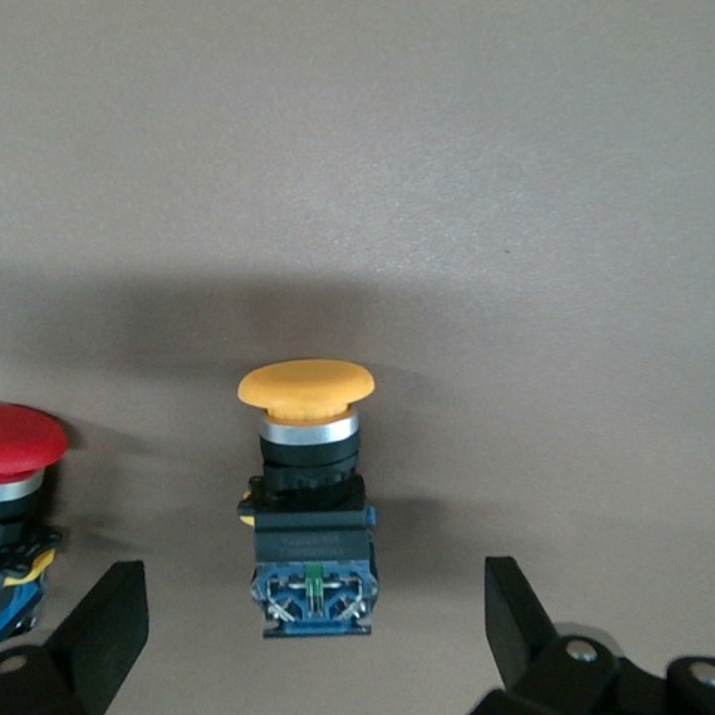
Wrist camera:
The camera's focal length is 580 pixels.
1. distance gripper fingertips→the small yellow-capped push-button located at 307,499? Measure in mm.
It's 20 millimeters.
